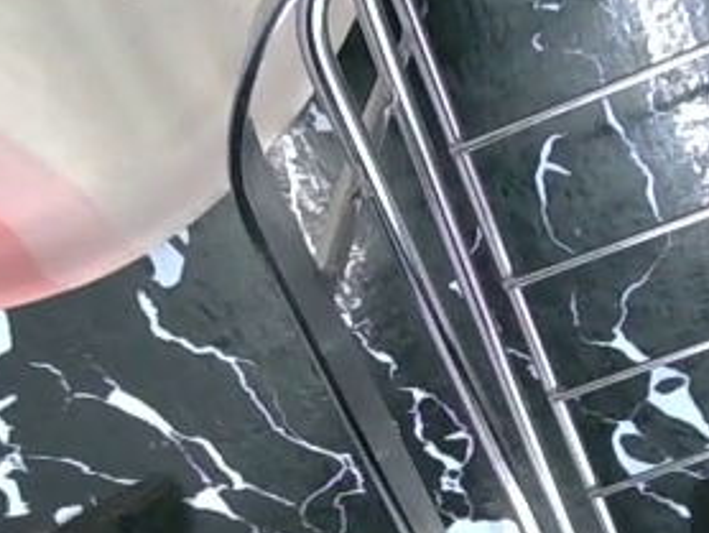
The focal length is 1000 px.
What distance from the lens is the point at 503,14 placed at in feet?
0.64

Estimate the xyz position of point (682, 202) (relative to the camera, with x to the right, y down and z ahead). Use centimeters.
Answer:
(7.1, -1.4, 21.2)

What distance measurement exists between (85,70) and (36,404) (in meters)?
0.08

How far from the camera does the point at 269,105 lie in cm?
18.9

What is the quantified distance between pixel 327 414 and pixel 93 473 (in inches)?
2.32

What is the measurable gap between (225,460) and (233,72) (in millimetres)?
98

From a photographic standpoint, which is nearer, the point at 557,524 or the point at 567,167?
the point at 567,167

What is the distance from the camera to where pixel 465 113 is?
0.666 ft

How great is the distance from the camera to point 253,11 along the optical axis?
7.27 inches

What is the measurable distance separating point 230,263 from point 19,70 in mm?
56

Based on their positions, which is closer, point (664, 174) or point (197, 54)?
point (197, 54)

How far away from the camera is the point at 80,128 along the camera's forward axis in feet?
0.64

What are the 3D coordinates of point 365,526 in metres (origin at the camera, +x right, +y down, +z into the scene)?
(0.003, 0.067, 0.252)

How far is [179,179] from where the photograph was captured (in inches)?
7.69

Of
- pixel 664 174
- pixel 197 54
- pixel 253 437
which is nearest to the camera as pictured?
pixel 197 54

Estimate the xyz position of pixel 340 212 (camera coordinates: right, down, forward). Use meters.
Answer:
(-0.003, -0.011, 0.213)

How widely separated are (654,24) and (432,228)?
0.199 feet

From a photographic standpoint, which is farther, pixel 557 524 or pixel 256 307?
pixel 557 524

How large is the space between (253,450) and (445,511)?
0.05 meters

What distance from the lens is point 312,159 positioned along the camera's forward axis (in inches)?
8.16

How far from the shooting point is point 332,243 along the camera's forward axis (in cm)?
21.6

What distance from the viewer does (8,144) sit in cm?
19.6

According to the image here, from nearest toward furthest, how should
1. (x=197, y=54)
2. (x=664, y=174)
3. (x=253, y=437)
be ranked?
(x=197, y=54)
(x=664, y=174)
(x=253, y=437)
